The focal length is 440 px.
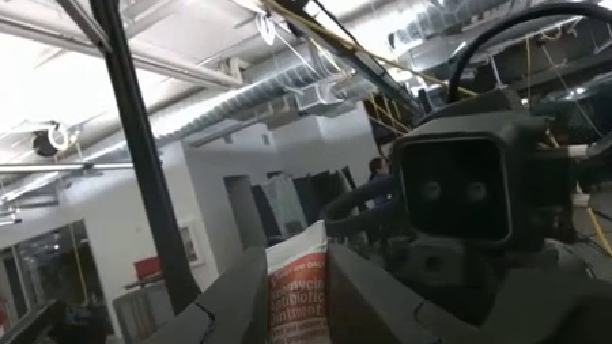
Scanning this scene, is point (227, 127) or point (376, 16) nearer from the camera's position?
point (376, 16)

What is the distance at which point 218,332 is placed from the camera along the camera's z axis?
0.201ft

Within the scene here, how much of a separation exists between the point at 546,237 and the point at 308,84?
16.566 feet

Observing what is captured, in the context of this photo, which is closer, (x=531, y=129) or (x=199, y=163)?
(x=531, y=129)

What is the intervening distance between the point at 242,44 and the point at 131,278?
2921mm

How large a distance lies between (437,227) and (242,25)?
161.17 inches

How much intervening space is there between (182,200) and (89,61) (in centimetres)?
226.4

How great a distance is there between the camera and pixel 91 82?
152.71 inches

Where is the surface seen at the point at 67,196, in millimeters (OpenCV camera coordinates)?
(-2865, 291, 4986)

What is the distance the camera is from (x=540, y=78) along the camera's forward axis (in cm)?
530.3

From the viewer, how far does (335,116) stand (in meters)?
5.721

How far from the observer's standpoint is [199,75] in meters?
4.164

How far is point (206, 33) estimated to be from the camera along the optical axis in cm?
388.6

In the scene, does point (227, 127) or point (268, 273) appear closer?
point (268, 273)

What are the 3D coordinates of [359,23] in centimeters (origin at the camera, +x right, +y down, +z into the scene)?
(48.9, -138.9, 426.1)

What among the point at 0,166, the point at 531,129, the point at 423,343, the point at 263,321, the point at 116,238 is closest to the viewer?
the point at 423,343

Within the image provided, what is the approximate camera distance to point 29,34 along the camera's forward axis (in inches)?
104.44

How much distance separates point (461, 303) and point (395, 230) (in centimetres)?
4.4

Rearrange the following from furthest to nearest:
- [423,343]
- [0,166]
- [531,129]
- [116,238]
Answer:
1. [116,238]
2. [0,166]
3. [531,129]
4. [423,343]

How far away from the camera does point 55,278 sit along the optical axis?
483.0 centimetres

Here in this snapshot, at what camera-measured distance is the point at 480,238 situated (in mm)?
180

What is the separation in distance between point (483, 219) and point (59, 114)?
478.5 cm

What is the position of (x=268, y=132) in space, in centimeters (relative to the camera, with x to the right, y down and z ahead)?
(-49.8, -50.6, 570.2)
